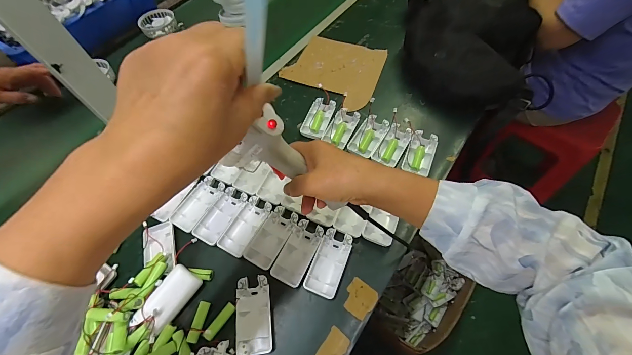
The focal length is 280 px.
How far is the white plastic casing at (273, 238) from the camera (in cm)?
43.9
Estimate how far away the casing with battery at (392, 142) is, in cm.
51.1
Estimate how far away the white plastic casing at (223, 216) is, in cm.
46.0
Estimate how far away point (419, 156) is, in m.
0.497
